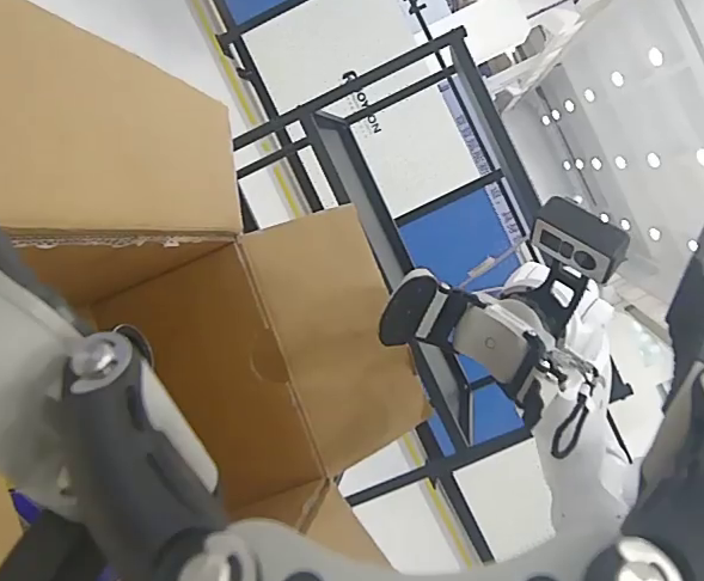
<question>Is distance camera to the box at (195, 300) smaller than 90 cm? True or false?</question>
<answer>True.</answer>
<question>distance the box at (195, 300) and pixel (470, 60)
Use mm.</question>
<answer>773 mm.</answer>
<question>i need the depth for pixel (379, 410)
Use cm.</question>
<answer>56.1 cm.</answer>
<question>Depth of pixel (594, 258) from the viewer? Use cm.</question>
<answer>39.2 cm.</answer>
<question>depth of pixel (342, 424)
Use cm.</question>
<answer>54.6 cm.</answer>
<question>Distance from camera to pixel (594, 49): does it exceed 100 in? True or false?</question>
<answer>True.</answer>
